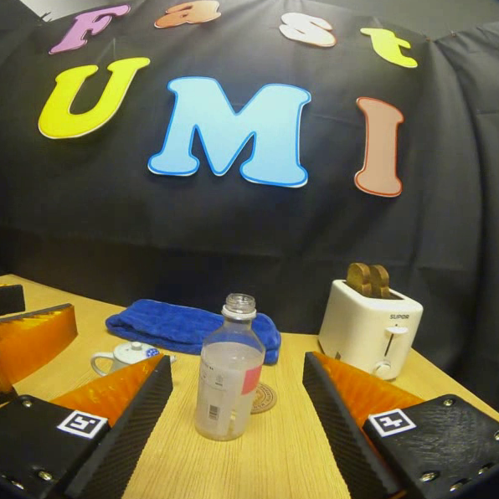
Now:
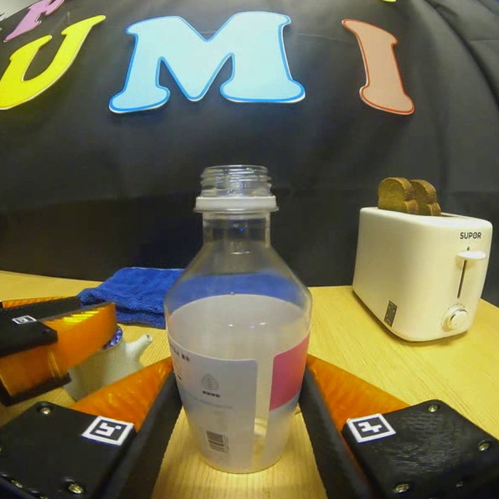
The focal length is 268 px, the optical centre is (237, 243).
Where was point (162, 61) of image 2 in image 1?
[196, 129]
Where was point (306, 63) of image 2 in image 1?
[318, 139]
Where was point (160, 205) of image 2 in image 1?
[178, 256]
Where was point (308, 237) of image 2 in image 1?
[289, 294]
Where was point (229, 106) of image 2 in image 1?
[245, 184]
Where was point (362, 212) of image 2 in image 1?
[333, 284]
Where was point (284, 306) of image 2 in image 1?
[254, 351]
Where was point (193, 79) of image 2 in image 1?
[220, 153]
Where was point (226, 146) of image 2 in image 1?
[238, 218]
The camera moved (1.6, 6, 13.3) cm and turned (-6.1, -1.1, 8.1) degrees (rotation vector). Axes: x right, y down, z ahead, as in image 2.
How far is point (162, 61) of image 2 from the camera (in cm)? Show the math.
Same point in image 1: (196, 129)
Lens distortion: too large to triangulate
Estimated depth ≈ 37.3 cm
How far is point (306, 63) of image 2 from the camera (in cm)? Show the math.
Same point in image 1: (318, 139)
Lens distortion: too large to triangulate
Estimated depth ≈ 38.9 cm
